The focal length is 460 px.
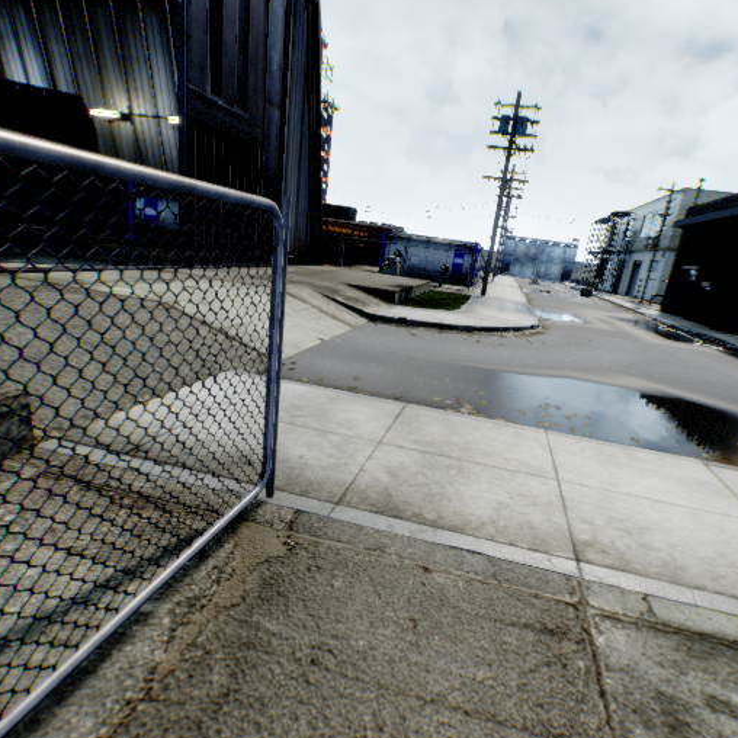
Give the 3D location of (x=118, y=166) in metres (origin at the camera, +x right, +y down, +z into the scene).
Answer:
(-0.91, -0.74, 1.81)

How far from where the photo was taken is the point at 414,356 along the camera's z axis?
999 centimetres

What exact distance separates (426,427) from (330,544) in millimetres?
2531

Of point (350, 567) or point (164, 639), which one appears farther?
point (350, 567)

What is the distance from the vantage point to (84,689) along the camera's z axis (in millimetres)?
2072

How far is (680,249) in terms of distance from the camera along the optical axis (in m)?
31.0

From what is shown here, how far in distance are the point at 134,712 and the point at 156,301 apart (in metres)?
7.79

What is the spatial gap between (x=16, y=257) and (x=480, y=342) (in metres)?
12.0

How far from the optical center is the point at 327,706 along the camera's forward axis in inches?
80.9

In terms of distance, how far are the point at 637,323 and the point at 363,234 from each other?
2177cm

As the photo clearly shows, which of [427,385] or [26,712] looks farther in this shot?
[427,385]

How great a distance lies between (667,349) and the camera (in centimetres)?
1567

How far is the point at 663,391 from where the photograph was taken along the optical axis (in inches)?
374

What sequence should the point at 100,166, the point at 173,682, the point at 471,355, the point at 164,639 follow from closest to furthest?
the point at 100,166, the point at 173,682, the point at 164,639, the point at 471,355

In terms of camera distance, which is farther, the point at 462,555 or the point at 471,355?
the point at 471,355

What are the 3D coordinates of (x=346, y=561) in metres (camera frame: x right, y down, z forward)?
(-0.14, 1.27, 3.03)

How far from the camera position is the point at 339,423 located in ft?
17.5

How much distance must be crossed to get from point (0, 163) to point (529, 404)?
1626 cm

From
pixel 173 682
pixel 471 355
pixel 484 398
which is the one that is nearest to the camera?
pixel 173 682

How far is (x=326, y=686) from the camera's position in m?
2.15

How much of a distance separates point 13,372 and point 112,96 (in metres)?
25.6

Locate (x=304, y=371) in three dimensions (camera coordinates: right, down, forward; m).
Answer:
(-1.06, 0.06, 7.97)

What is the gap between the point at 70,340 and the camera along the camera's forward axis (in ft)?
20.2
